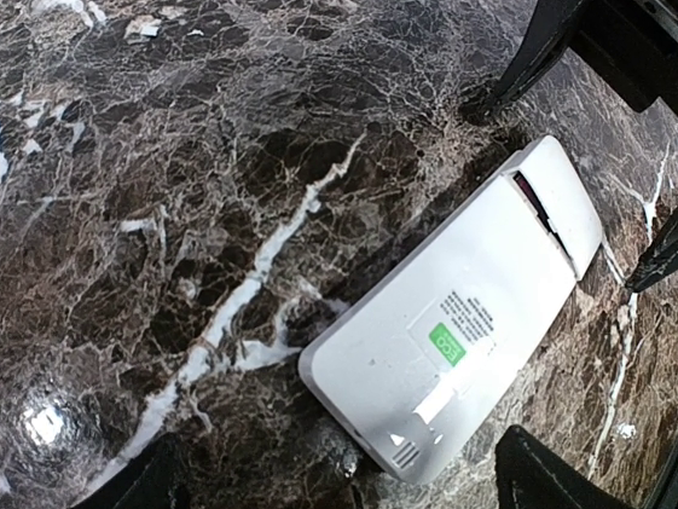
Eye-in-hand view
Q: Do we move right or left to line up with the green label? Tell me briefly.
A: I'm going with right.
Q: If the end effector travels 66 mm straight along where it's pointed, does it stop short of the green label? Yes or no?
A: No.
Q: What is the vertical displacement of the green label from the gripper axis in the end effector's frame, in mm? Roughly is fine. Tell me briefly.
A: Shift 11 mm up to line up.
